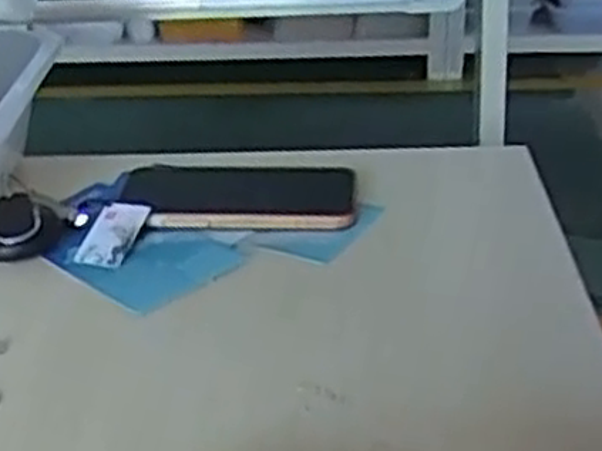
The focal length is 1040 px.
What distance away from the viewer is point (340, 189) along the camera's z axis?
2.166 ft

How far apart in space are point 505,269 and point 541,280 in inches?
0.82

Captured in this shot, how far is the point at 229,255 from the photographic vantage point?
0.585m

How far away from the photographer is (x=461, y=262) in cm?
58.9

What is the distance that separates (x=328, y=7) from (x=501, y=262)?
36.2 cm

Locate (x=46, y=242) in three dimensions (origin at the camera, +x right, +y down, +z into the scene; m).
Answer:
(-0.149, 0.010, 0.598)

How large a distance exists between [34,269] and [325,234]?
6.63 inches

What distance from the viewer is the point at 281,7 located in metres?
0.867

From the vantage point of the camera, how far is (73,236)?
0.610 meters

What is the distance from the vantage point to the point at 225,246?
59.5 cm

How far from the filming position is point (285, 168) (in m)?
0.673

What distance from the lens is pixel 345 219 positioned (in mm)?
617

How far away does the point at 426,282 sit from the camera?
577 mm

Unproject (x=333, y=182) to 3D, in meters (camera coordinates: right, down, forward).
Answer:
(0.021, -0.027, 0.661)

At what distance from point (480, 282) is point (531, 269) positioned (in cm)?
2.8

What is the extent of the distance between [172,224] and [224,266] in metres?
0.060

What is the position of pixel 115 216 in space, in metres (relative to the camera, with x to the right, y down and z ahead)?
(-0.109, -0.005, 0.609)

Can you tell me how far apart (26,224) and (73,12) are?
0.322m
